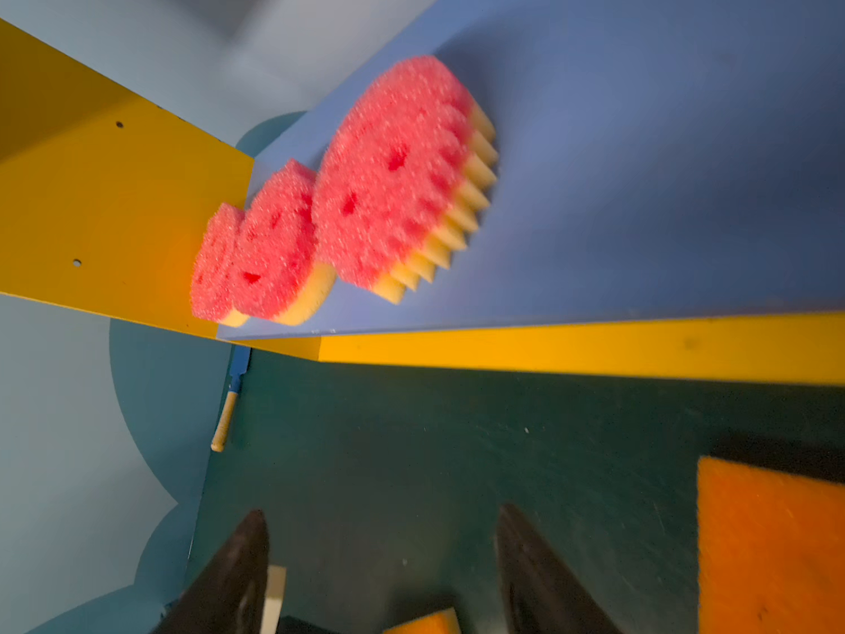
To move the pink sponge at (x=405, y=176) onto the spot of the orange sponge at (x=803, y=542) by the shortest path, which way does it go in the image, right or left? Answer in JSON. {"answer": "right"}
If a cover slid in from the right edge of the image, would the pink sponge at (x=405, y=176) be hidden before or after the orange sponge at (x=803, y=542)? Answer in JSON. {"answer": "after"}
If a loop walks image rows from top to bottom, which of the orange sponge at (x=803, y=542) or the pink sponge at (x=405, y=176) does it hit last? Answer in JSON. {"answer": "the orange sponge"}
